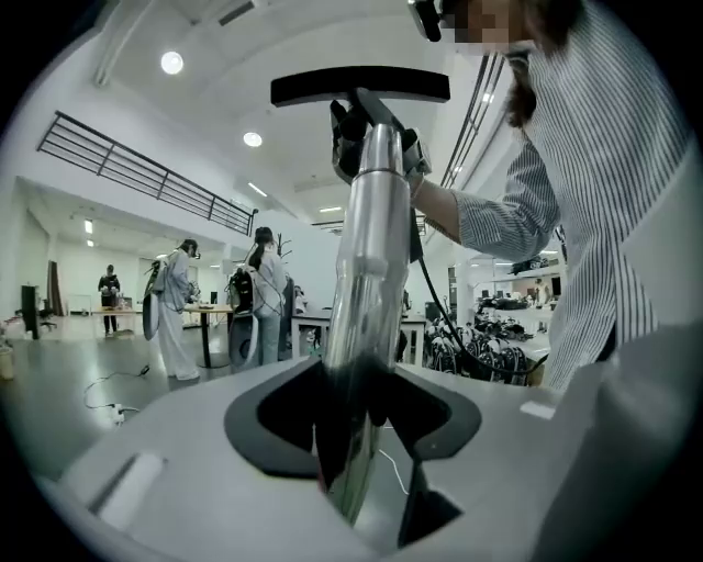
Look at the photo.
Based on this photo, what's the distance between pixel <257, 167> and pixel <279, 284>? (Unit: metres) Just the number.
5.957

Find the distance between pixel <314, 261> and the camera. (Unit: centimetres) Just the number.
434.5

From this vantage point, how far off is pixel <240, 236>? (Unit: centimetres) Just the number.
471.6

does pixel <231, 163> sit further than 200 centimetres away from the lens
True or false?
true

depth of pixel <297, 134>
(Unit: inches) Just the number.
155.7

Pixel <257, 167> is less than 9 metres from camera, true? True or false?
true

